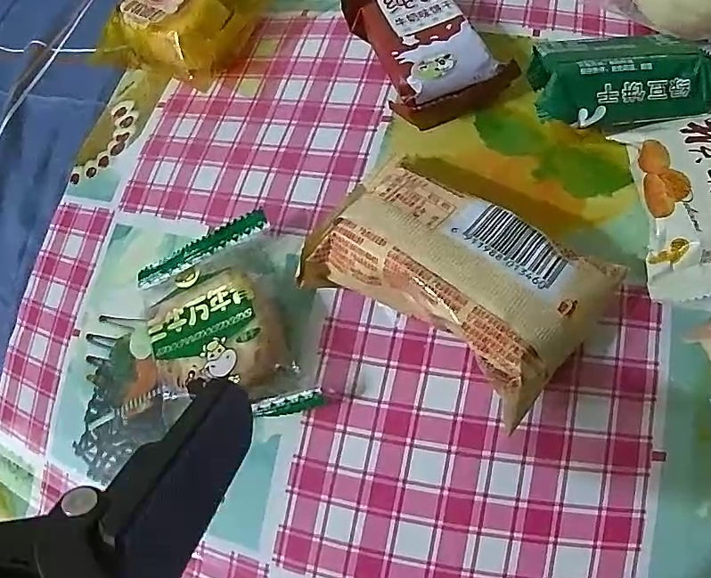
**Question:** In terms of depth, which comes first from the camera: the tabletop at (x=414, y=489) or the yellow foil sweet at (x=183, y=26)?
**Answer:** tabletop

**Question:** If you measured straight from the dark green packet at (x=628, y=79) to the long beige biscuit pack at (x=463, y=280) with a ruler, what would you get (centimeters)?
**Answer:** 10.0

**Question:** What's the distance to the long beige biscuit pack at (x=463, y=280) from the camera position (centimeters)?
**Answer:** 15.5

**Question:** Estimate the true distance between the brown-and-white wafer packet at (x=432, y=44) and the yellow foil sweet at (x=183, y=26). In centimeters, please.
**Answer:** 12.4

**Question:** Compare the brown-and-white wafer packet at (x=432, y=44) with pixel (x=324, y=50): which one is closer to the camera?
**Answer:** brown-and-white wafer packet at (x=432, y=44)

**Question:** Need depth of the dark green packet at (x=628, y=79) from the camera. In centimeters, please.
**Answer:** 17.0

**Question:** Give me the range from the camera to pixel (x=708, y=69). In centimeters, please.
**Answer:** 16.4

